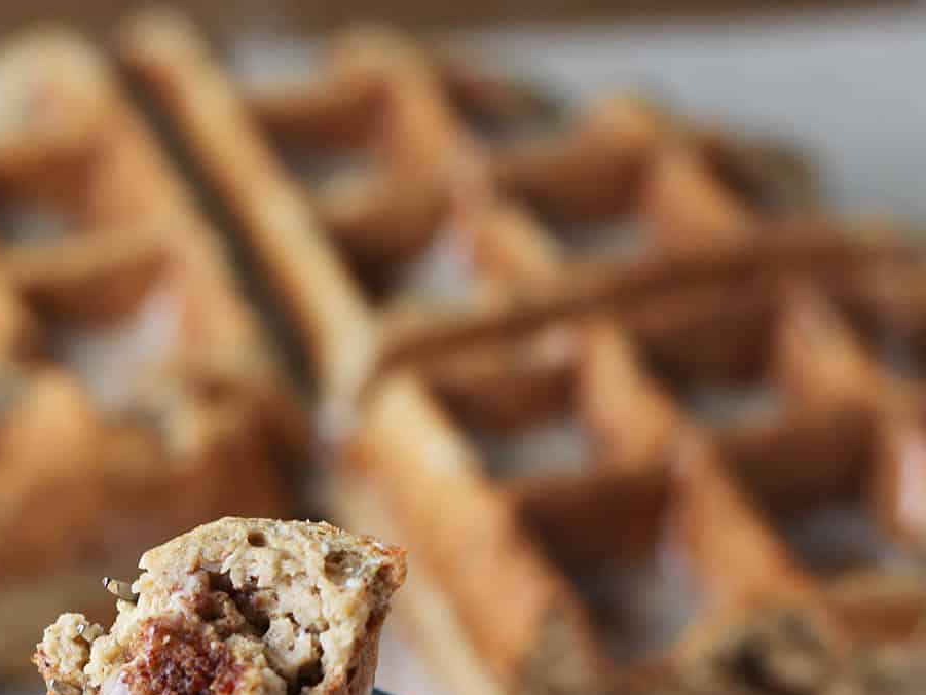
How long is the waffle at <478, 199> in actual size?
That's around 9.2 cm.

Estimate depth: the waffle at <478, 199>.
It's 36.7 cm away.

